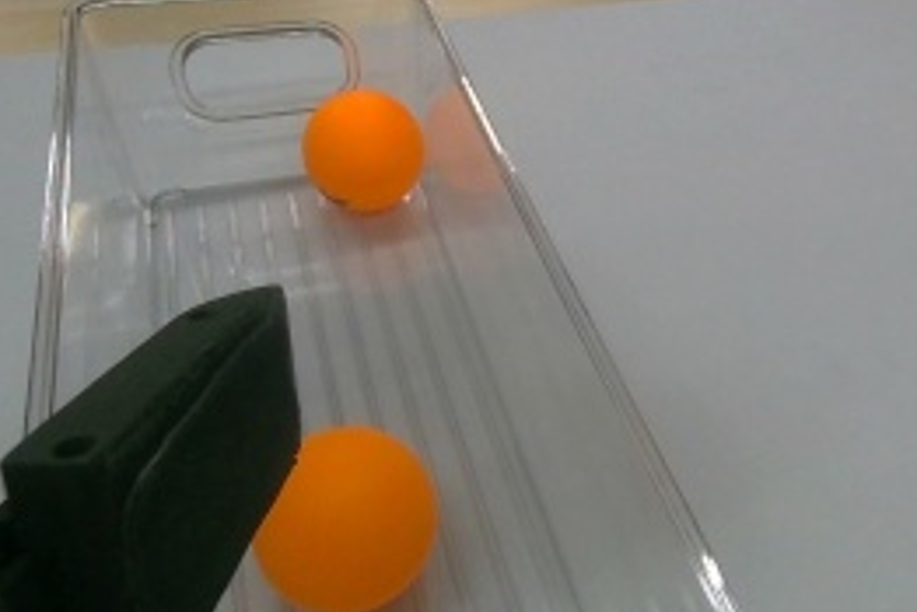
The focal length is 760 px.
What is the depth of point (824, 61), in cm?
37.5
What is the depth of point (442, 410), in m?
0.22
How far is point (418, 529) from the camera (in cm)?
16.5
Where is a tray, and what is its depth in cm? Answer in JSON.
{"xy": [568, 596], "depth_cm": 18.7}
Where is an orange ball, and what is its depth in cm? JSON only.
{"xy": [362, 134], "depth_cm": 24.1}
